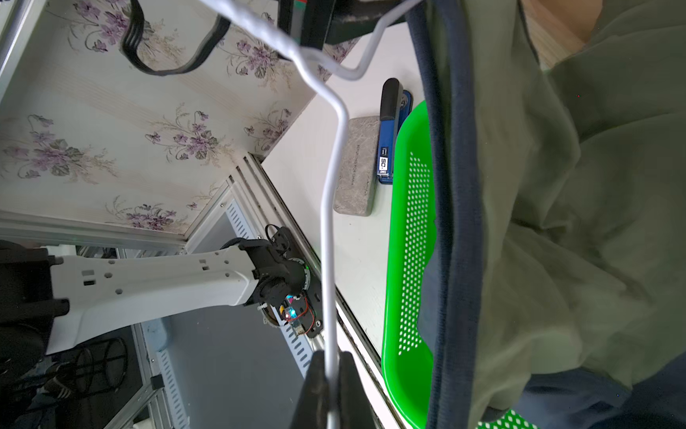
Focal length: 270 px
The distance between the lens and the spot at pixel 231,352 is 55.0 cm.
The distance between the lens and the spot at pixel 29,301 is 18.4 cm.
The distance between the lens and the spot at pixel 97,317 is 21.8 cm.
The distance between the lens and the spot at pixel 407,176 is 34.5 cm.
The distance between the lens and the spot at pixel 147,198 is 57.0 cm.
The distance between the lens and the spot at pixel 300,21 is 13.9 cm.
